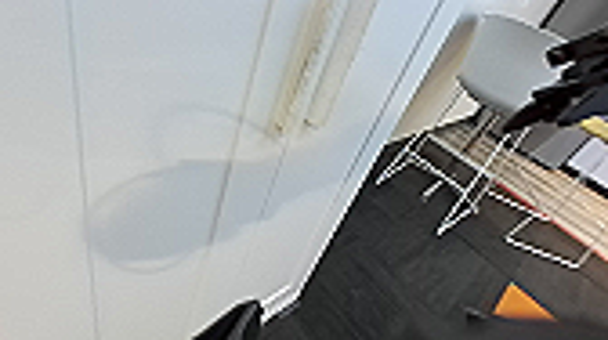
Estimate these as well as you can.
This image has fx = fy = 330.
Measured from the camera, the white chair seen at (508, 66) is 1530 millimetres away.
Measured in 3D, the distance from the white chair seen at (508, 66) to the spot at (530, 150) is 2176 millimetres.
distance from the spot at (519, 255) to the spot at (30, 280) is roughly 2378 millimetres
Of the spot at (584, 240) and the spot at (530, 150), the more remote from the camera is the spot at (530, 150).
The distance between the camera and the spot at (30, 280) comes out to 388 millimetres.
